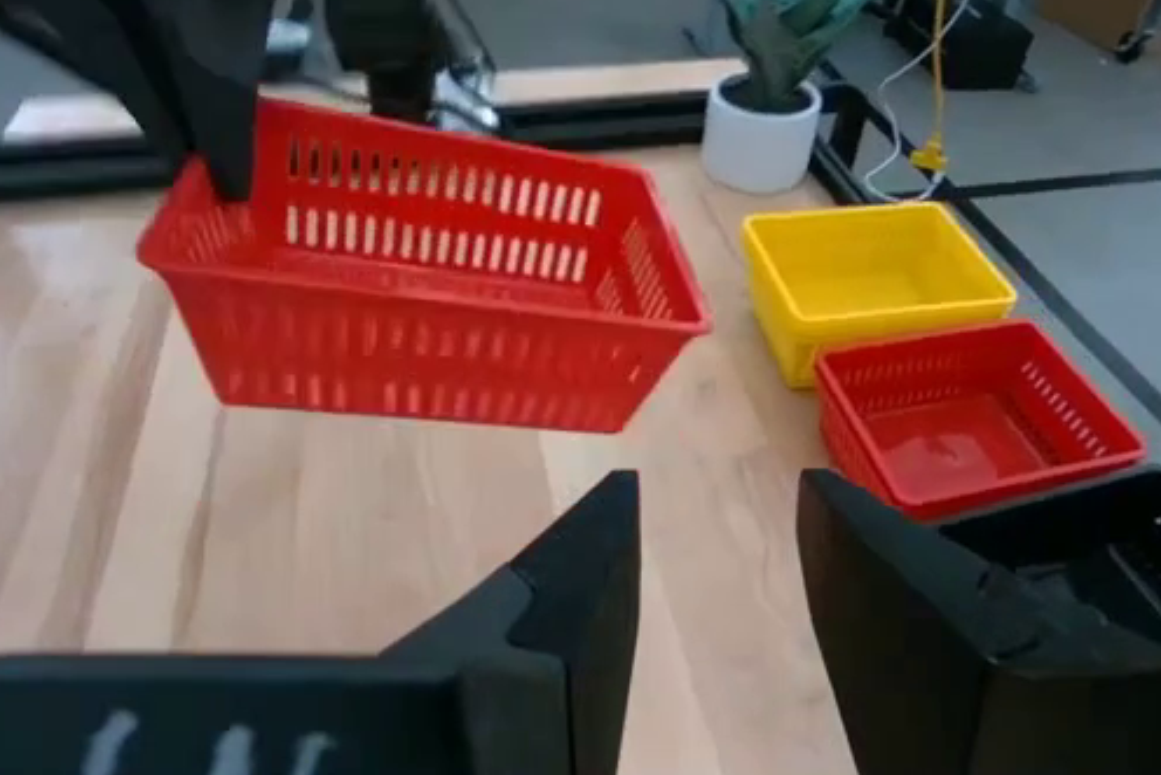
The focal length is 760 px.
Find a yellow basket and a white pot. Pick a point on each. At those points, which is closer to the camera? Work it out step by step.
Yellow basket: at (867, 272), depth ≈ 56.5 cm
White pot: at (759, 143), depth ≈ 64.4 cm
Compare the depths: 56.5 < 64.4
Closer: yellow basket
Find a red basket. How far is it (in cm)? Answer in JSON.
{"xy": [972, 422], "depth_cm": 48.4}
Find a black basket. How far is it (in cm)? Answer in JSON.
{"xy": [1117, 542], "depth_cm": 41.1}
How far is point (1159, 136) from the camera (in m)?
2.589
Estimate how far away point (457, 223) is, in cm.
26.9
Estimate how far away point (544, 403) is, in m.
0.221
